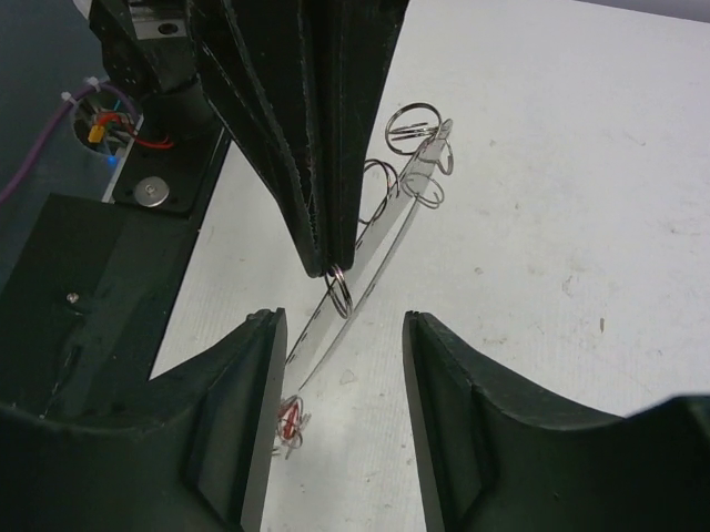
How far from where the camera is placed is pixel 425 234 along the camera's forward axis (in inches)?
16.56

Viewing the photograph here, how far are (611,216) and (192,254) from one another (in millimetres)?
374

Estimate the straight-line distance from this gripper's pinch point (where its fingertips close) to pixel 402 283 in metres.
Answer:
0.26

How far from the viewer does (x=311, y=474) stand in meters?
0.34

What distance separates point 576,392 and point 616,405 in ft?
0.10

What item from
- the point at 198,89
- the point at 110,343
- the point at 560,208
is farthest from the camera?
the point at 560,208

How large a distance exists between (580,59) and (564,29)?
0.05 meters

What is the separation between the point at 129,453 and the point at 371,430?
32.5 centimetres

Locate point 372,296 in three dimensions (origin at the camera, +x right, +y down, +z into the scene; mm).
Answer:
(14, 25, 394)

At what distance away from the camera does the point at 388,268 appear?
0.41 meters

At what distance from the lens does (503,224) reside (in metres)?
0.43

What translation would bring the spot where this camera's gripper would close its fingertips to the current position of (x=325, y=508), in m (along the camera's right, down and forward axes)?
(-0.017, 0.149, 0.182)

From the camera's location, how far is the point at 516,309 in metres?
0.40

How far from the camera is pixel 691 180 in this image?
0.46 m

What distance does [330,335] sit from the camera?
37.7cm

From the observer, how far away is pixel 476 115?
1.564 feet

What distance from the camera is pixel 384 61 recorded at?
4.77 inches

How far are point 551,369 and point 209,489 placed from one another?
1.173 feet

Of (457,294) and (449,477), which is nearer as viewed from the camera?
(449,477)

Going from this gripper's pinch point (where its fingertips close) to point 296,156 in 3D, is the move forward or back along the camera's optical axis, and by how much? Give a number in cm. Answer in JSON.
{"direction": "back", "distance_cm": 2.2}

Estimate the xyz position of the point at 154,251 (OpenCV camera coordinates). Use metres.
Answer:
(-0.166, -0.012, 0.396)

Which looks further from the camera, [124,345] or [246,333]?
[124,345]

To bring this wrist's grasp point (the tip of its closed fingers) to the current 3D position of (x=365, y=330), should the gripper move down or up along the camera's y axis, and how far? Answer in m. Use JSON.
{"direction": "down", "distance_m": 0.033}

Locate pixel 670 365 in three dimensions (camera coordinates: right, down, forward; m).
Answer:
(0.255, 0.080, 0.387)

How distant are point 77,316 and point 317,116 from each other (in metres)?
0.33

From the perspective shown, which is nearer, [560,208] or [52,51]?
[560,208]

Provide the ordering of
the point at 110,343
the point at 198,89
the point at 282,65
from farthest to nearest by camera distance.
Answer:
the point at 198,89 → the point at 110,343 → the point at 282,65
